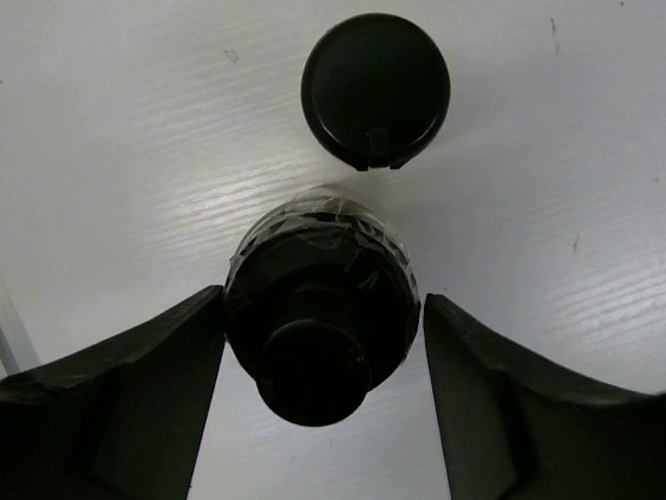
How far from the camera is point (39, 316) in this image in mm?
248

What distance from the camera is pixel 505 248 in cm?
23.3

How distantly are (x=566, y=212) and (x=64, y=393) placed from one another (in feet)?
0.749

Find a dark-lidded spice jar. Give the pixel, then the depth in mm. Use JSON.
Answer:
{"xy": [318, 304], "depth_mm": 113}

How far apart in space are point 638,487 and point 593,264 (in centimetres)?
21.4

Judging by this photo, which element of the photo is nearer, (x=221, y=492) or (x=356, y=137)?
(x=356, y=137)

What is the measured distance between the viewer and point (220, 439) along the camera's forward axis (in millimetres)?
257

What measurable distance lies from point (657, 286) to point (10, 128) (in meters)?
0.338

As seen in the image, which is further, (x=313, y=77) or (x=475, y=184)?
(x=475, y=184)

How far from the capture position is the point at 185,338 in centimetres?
11.3

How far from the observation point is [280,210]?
0.149 metres

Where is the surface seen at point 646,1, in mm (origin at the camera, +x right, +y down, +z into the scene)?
(147, -116, 211)

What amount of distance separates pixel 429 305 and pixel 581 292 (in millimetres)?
139

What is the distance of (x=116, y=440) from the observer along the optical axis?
0.080 metres

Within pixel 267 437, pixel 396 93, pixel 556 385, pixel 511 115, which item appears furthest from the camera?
pixel 267 437

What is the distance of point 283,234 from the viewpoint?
127 millimetres

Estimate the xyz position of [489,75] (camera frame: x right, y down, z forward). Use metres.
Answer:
(0.075, -0.084, 0.219)

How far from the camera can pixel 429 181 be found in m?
0.229
